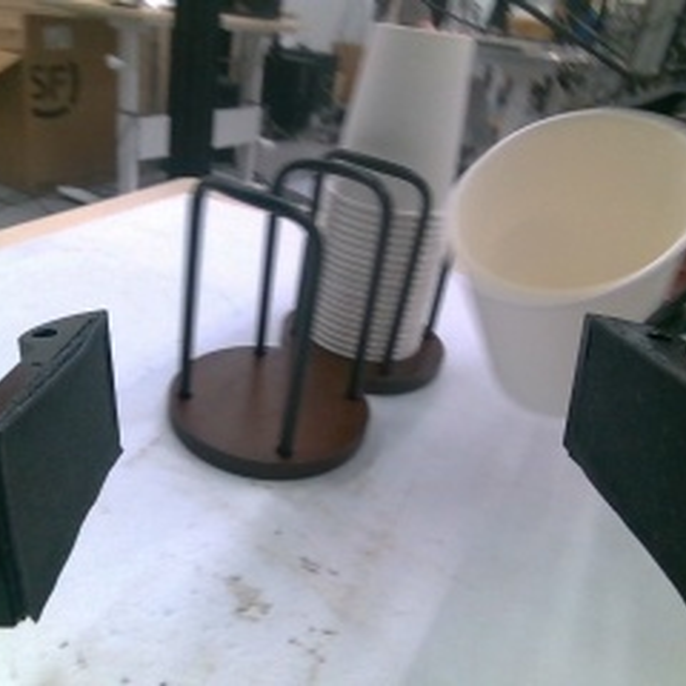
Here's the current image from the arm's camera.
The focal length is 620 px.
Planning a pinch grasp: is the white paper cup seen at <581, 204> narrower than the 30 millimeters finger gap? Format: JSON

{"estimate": false}

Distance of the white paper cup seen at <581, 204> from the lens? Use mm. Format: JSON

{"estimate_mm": 204}

